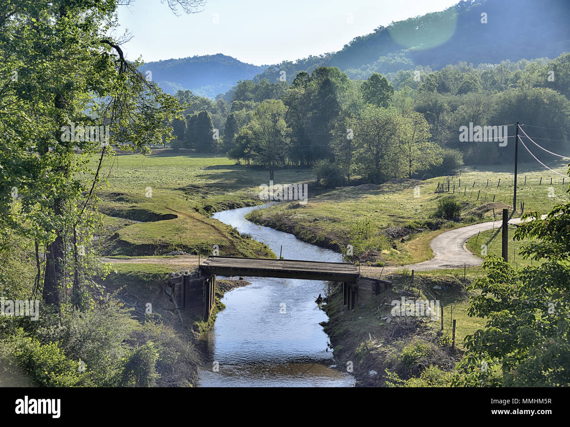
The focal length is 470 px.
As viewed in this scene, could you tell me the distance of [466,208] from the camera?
6067 cm

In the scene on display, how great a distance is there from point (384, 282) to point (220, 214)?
140ft

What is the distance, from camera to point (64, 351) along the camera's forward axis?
18.8 meters

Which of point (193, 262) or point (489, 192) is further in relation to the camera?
point (489, 192)

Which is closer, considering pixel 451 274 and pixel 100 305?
pixel 100 305

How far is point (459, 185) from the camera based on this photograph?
79.1 metres

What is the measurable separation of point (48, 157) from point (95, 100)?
19.1 ft

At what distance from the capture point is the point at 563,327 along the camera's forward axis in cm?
1138

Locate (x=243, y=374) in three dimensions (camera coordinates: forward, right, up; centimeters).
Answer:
(2490, -219, -849)

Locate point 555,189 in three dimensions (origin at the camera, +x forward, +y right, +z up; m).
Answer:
(67.57, 38.59, 3.47)

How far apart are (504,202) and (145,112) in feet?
169

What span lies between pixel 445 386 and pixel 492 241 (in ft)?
87.5

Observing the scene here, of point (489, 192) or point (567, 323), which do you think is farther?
point (489, 192)

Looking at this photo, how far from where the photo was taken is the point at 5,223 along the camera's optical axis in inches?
645

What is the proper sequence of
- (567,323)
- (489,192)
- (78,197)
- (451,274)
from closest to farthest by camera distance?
(567,323) → (78,197) → (451,274) → (489,192)

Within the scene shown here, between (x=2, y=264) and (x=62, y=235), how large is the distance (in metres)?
3.26

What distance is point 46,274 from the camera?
20.9 m

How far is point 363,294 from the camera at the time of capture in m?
31.5

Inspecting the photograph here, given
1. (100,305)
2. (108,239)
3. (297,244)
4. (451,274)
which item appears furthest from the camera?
(297,244)

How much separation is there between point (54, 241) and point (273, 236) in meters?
36.8

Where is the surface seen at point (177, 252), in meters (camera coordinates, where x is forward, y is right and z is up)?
(39.72, -9.06, -3.29)

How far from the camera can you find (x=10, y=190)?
15.7 meters

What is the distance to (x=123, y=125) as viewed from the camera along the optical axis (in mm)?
21663
